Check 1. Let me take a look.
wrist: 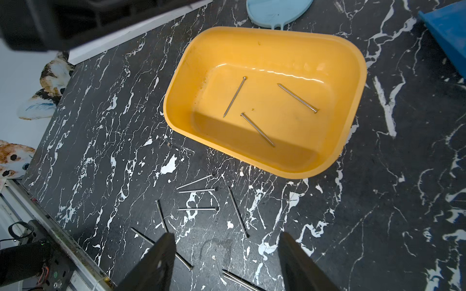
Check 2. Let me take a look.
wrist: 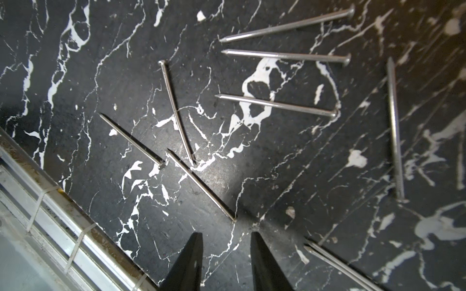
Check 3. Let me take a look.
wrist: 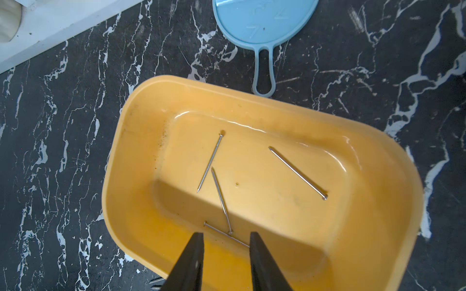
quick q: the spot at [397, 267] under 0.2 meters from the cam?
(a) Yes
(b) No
a
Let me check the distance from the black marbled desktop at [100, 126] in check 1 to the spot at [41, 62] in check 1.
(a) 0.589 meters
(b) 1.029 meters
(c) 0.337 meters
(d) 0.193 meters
c
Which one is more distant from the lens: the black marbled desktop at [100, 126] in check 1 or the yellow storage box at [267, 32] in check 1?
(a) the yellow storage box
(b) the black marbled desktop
b
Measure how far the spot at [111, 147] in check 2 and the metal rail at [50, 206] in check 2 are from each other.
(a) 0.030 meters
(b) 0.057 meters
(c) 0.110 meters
c
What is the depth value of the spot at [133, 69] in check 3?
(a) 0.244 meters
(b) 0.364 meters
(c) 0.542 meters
a
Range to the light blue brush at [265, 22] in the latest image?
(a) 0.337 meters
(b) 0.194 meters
b
